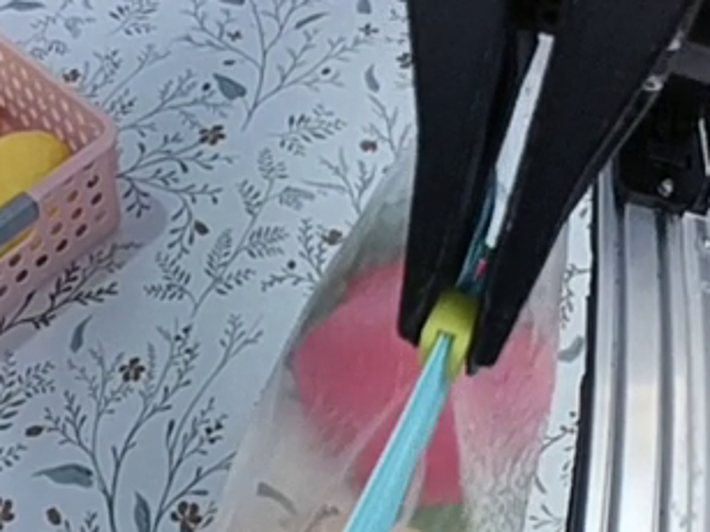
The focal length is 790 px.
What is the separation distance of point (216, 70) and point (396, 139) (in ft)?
0.470

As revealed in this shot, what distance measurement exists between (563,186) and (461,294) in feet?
0.088

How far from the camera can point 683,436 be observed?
0.409m

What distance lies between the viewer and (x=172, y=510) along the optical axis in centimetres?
36.5

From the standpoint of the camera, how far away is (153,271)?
0.447m

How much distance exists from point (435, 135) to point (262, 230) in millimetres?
353

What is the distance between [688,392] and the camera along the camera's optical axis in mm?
425

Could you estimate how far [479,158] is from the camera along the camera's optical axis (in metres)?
0.128

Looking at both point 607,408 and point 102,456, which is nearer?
point 102,456

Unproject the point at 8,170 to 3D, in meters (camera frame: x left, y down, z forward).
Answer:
(0.192, -0.054, 0.406)

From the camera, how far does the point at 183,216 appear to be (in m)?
0.472

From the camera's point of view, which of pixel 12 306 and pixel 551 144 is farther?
pixel 12 306

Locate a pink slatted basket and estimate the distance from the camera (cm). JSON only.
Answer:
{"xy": [24, 225], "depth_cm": 36.7}

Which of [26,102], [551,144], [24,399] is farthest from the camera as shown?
[26,102]

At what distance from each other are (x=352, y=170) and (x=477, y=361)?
1.257 feet

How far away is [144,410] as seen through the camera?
0.394m

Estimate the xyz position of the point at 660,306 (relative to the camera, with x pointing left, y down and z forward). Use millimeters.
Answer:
(-187, 24, 460)

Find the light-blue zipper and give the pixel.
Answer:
(373, 503)

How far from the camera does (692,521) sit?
0.379 m
